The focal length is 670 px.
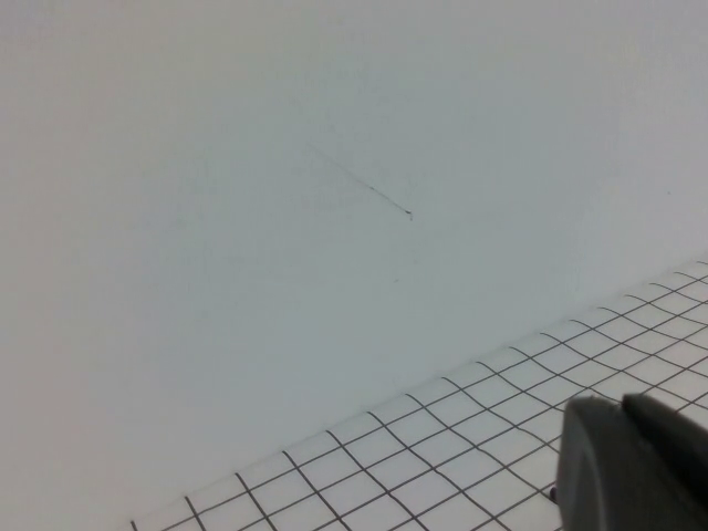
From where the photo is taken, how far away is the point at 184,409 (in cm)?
53.8

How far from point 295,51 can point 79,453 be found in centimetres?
33.8

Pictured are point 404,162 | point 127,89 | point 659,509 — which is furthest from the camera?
point 404,162

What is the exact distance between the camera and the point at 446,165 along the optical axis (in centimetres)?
59.4

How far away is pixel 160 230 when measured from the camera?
0.476m

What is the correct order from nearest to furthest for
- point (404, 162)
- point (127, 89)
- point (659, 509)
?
point (659, 509) < point (127, 89) < point (404, 162)

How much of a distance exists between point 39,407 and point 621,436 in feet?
1.527

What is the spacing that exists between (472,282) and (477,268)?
1.5 centimetres

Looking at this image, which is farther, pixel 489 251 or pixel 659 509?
pixel 489 251

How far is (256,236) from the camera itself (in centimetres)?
51.8

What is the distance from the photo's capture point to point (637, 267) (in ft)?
2.627

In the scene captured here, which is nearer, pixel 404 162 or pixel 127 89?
pixel 127 89

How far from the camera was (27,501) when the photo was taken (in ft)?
1.634

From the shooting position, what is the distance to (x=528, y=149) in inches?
25.20

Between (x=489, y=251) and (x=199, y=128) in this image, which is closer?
(x=199, y=128)

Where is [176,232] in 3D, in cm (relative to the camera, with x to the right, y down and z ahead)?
(-12.5, -3.0, 48.3)

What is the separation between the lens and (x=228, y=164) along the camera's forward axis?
48.6cm

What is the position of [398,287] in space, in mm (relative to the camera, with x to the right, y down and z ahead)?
(46, 12, 614)

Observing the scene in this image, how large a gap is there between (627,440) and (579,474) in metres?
0.013

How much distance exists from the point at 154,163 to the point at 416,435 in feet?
1.088

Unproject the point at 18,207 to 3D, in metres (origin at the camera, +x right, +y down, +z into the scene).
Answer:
(-0.208, -0.042, 0.423)

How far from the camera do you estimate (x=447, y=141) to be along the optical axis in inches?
23.05

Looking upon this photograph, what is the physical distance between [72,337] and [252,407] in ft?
0.550
